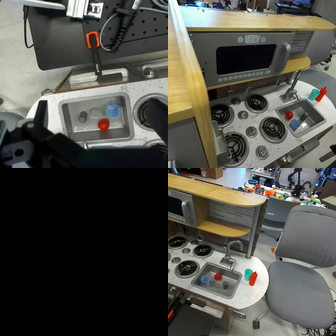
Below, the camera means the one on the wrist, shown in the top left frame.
The estimated depth of pixel (2,14) from the camera is 117.3 cm.
The camera is separated from the pale disc located at (95,113) by 74.6 cm.
The pale disc located at (95,113) lies at a distance from the gray cylinder located at (83,117) of about 6.6 cm.
Seen from the camera, pixel (133,53) lies at a depth of 47.5 cm.
The distance from the camera to the gray cylinder located at (83,117) is 70.4 cm.
From the lens, pixel (126,101) is about 63.4 cm away.
Relative to the camera, pixel (153,85) sits at a depth of 61.4 cm.
From where the picture was taken, pixel (151,13) is about 44.3 cm away.
